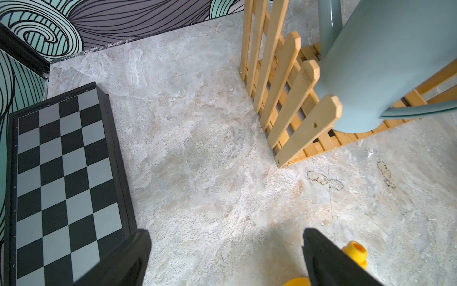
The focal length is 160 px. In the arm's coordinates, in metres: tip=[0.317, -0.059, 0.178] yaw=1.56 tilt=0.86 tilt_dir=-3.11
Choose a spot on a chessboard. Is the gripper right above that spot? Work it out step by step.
Chessboard: at (70, 217)
Going straight down, the gripper lands at: (231, 223)
Error right in the picture ≈ -0.231 m
Error up in the picture ≈ 0.011 m
Picture right, in the arm's axes = (cos(yaw), sin(yaw)) = (cos(1.56), sin(1.56)) = (0.011, 1.000)
Picture up, in the arm's axes = (-sin(yaw), cos(yaw)) = (-1.000, 0.011)
Move = error right × picture right + error up × picture up = -0.231 × (0.011, 1.000) + 0.011 × (-1.000, 0.011) = (-0.014, -0.231) m
Target = tip + move = (0.317, -0.059) + (-0.014, -0.231) = (0.303, -0.290) m
Distance to move = √((-0.014)² + (-0.231)²) = 0.231 m
Lined up (within 0.02 m)? 0.231 ≥ 0.02, so no
